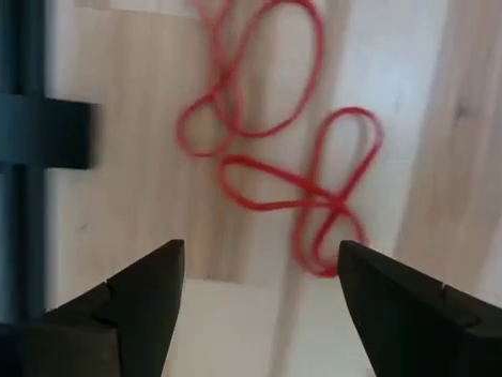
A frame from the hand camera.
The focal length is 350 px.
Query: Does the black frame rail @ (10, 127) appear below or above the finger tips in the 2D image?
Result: above
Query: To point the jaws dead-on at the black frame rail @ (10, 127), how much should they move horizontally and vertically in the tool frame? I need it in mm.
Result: 91 mm to the left, 34 mm up
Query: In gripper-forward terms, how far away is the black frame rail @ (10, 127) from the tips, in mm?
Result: approximately 30 mm
